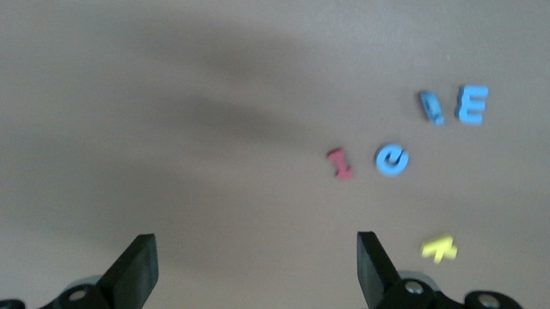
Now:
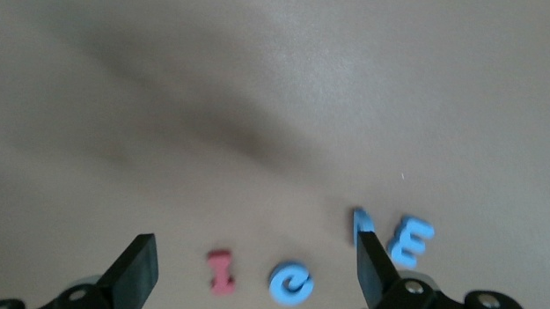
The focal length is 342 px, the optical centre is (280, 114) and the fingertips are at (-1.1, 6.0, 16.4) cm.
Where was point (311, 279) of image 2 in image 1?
[405, 151]
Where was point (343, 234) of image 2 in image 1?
[418, 113]
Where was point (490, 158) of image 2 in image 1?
[517, 21]
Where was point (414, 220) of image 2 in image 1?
[469, 86]
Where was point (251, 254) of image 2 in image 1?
[356, 146]
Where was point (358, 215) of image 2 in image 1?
[424, 96]
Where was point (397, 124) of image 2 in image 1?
[430, 21]
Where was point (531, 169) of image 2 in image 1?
out of view
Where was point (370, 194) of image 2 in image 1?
[428, 78]
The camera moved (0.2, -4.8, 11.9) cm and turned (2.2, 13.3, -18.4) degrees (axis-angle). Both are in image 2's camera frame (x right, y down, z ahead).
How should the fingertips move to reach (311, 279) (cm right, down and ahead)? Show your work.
Same point in image 1: (405, 151)
Lens distortion: small
Corrected for the turn = (405, 151) rotated by (-2.2, -13.3, 18.4) degrees = (303, 186)
Parallax in y = 186 - 279 = -93 px
Pixels from centre = 186 - 114 = 72 px
Depth = (focal length * move down - pixels from centre * move ahead) / parallax = (342 * (-4.8) - 72 * 11.9) / (-93) = (-1641.6 - 856.8) / (-93) = -2498.4 / (-93) = 26.9 cm
Right of the camera = (x - centre x) * depth / focal length = (311 - 280) * 26.9 / 342 = 2.4 cm
Down from the camera = (y - centre y) * depth / focal length = (279 - 114) * 26.9 / 342 = 13.0 cm
Offset = (right, down, depth) - fingertips = (2.4, 13.0, 26.9) - (-1.1, 6.0, 16.4) = (3.5, 7.0, 10.5) cm
Between the fingers? no
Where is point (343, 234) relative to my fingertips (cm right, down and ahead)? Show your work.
Same point in image 1: (418, 113)
Lens distortion: small
Corrected for the turn = (418, 113) rotated by (-2.2, -13.3, 18.4) degrees = (325, 155)
Parallax in y = 155 - 234 = -79 px
Pixels from centre = 155 - 114 = 41 px
Depth = (focal length * move down - pixels from centre * move ahead) / parallax = (342 * (-4.8) - 41 * 11.9) / (-79) = (-1641.6 - 487.9) / (-79) = -2129.5 / (-79) = 27.0 cm
Right of the camera = (x - centre x) * depth / focal length = (343 - 280) * 27.0 / 342 = 5.0 cm
Down from the camera = (y - centre y) * depth / focal length = (234 - 114) * 27.0 / 342 = 9.5 cm
Offset = (right, down, depth) - fingertips = (5.0, 9.5, 27.0) - (-1.1, 6.0, 16.4) = (6.1, 3.5, 10.6) cm
Between the fingers? no
